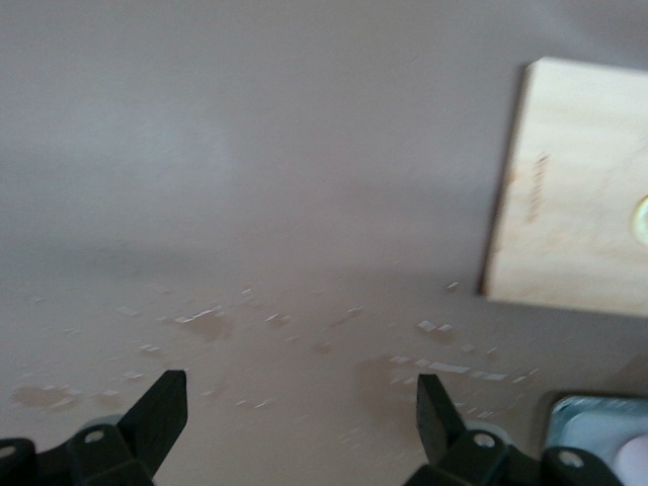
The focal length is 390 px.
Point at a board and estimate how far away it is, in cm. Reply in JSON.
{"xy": [578, 191], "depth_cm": 39.1}
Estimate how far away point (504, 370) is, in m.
0.44
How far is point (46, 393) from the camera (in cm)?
43.1
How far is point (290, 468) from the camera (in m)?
0.46
